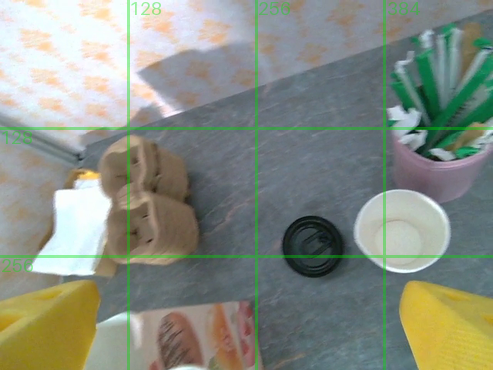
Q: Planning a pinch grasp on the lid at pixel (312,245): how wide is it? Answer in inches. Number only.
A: 3.5
